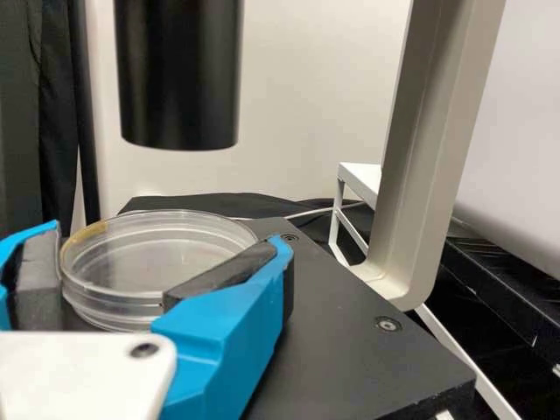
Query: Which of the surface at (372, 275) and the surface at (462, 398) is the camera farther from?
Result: The surface at (372, 275)
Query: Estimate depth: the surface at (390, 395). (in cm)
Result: ~13.7 centimetres
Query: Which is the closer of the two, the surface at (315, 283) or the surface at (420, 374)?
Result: The surface at (420, 374)
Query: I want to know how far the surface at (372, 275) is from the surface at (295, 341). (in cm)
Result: ~8.3 centimetres
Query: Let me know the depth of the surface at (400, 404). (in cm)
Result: ~13.3 centimetres
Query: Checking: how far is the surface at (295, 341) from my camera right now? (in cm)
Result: ~15.7 centimetres
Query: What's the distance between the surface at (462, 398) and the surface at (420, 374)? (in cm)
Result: ~1.8 centimetres
